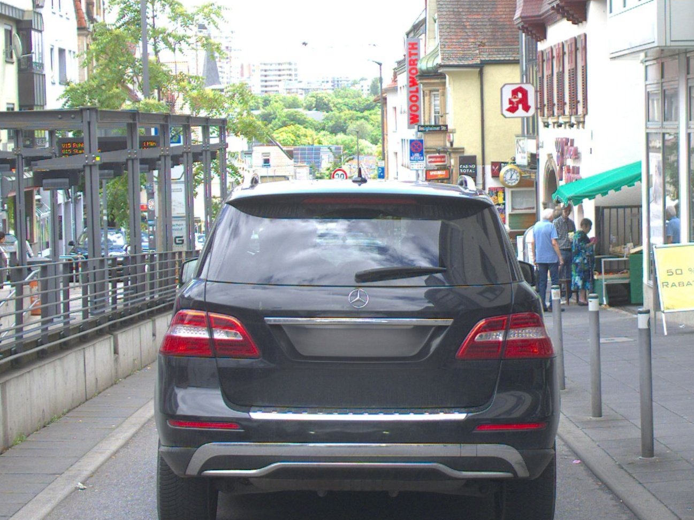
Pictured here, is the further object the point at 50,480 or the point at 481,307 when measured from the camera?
the point at 50,480

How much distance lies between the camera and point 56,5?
72.8 m

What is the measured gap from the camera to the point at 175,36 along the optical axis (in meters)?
36.0

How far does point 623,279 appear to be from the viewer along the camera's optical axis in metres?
32.1

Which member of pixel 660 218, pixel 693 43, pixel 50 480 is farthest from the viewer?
pixel 660 218

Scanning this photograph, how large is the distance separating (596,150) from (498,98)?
111 feet

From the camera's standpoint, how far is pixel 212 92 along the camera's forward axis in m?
34.7

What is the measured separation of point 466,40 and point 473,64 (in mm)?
1361

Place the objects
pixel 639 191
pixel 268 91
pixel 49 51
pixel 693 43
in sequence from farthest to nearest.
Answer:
pixel 49 51, pixel 268 91, pixel 639 191, pixel 693 43

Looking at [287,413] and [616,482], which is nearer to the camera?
[287,413]

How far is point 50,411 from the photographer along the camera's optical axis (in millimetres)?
13207

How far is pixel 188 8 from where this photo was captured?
37.3 meters

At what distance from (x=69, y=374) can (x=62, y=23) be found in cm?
6107

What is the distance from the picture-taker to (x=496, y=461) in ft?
26.1

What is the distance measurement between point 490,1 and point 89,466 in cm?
6082

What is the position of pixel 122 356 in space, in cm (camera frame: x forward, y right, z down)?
(1663, -203, 87)

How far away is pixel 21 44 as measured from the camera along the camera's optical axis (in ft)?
209

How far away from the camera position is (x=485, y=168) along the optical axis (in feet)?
227

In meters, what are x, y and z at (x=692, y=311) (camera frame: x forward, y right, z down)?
(22.89, 4.32, 0.65)

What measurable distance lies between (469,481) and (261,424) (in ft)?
3.08

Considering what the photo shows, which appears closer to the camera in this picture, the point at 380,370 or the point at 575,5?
the point at 380,370

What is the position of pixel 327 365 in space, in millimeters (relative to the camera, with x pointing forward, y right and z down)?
(8025, -85, 459)

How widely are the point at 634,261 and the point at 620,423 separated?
20.5 meters
